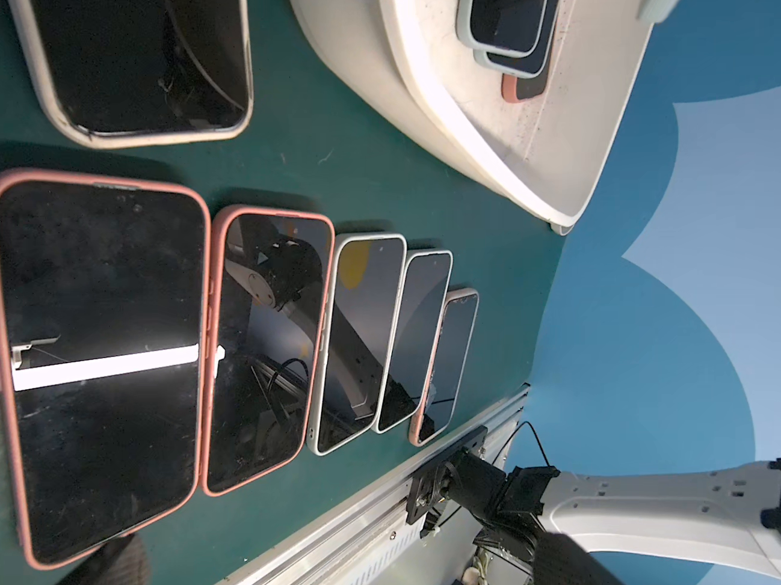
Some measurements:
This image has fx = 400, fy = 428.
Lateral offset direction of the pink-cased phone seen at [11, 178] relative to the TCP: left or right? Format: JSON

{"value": "left"}

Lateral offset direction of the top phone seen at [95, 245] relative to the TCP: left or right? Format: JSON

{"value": "left"}

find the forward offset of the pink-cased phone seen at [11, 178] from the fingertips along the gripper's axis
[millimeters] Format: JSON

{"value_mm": 63}

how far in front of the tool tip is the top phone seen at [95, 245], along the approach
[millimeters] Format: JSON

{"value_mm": 76}

